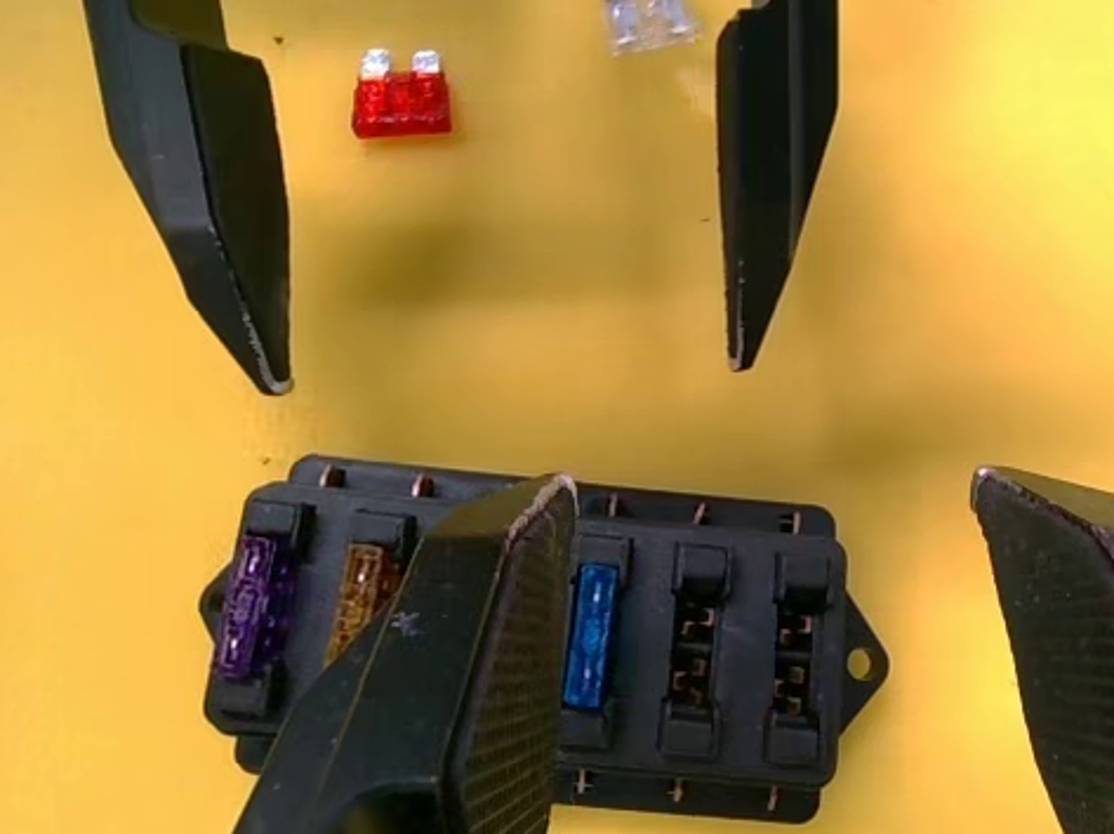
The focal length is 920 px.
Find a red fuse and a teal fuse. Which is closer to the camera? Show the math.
Red fuse: pixel (399, 104), depth ≈ 17.6 cm
Teal fuse: pixel (597, 587), depth ≈ 13.8 cm
Depths: 13.8 < 17.6
Closer to the camera: teal fuse
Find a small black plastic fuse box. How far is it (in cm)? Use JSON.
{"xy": [712, 696], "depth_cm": 14.0}
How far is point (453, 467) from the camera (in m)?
0.168
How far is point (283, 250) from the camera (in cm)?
14.1
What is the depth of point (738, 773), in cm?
13.8
